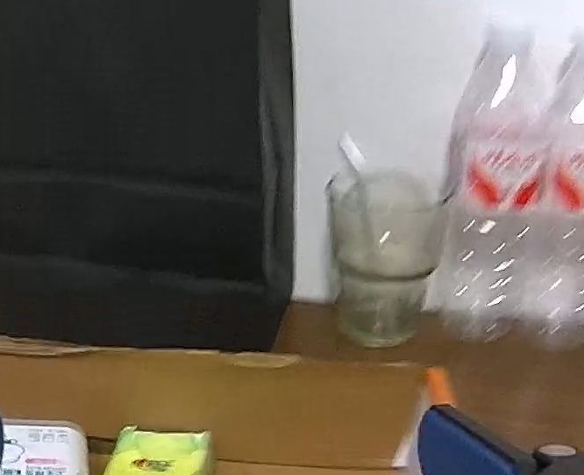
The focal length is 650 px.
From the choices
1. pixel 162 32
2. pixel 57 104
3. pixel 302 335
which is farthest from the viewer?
pixel 302 335

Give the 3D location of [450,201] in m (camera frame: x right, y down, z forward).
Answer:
(0.107, -0.024, 0.433)

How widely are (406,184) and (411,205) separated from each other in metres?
0.017

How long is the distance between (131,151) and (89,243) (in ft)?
0.246

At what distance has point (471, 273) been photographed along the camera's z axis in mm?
454

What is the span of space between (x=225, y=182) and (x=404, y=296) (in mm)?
152

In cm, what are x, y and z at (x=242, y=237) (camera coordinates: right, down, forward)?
(-3.0, 0.0, 39.3)

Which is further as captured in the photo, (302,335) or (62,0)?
(302,335)

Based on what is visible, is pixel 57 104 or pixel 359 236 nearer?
pixel 57 104

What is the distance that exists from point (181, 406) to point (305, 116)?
24.1 centimetres

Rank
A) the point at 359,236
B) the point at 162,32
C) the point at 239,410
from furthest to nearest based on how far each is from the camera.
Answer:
the point at 359,236, the point at 162,32, the point at 239,410

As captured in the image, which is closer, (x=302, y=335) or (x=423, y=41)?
(x=423, y=41)

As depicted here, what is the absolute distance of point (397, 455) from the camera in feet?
1.099

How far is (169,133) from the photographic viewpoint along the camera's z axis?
380 mm

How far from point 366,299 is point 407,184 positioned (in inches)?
3.73

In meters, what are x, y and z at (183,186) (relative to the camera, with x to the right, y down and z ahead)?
(-0.065, -0.031, 0.391)

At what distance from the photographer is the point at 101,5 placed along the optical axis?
0.363 m

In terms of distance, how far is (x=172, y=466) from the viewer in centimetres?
30.9

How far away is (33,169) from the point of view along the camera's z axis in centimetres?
41.1

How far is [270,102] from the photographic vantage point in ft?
1.249

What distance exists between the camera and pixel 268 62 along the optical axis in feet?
1.211

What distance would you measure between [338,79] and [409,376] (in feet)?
0.779

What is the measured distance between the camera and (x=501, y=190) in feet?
1.361
